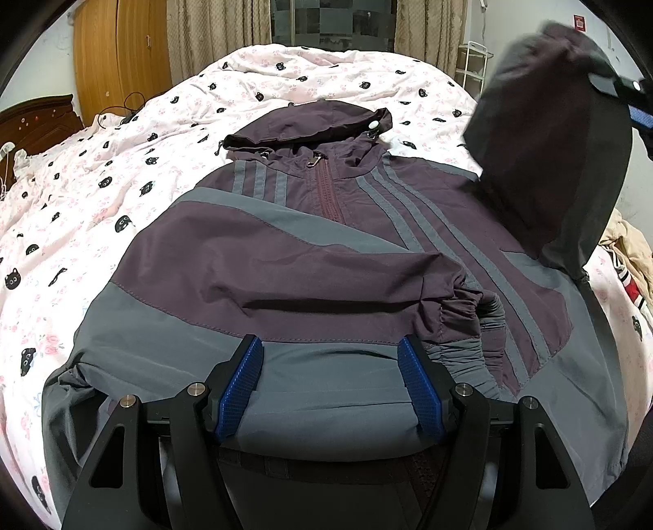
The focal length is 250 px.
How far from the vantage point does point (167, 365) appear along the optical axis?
0.318 ft

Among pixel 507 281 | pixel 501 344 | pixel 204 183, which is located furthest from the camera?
pixel 204 183

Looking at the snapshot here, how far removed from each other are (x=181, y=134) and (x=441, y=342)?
0.685 m

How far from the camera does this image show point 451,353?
0.113 meters

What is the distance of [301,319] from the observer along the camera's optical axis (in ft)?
0.411

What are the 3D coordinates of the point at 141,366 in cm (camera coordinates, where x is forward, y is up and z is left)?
(9.0, -4.3, 8.9)

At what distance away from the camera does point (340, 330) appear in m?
0.122

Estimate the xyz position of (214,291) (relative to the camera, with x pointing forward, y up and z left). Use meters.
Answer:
(0.130, -0.009, 0.062)

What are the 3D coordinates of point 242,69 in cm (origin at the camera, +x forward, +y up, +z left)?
(55.8, 65.3, 26.6)

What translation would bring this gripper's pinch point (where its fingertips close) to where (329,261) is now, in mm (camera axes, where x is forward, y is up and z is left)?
(2, 42, -2)

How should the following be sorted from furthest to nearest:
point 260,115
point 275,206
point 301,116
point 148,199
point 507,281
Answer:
point 260,115, point 301,116, point 148,199, point 275,206, point 507,281

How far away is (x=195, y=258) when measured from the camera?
0.142 metres

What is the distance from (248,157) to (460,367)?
0.780 feet

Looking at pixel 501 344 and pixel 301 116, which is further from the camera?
pixel 301 116

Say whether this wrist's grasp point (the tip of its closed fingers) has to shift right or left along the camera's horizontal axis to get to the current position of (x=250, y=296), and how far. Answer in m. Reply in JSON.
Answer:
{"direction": "left", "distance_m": 0.040}

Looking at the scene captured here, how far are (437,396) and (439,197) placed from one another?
182mm

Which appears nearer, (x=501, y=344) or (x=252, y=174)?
(x=501, y=344)

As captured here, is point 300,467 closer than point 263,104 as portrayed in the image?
Yes

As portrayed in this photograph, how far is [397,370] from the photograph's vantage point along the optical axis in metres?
0.109

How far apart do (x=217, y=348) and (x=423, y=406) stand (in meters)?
0.095

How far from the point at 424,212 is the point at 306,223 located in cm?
9.3

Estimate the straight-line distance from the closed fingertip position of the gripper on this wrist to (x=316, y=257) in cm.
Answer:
4.6

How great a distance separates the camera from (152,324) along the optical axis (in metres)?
0.108

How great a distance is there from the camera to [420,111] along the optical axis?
493 millimetres

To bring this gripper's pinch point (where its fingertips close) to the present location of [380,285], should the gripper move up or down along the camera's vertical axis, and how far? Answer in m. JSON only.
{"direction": "up", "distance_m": 0.030}

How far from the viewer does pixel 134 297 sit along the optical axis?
117 mm

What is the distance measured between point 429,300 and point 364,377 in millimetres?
52
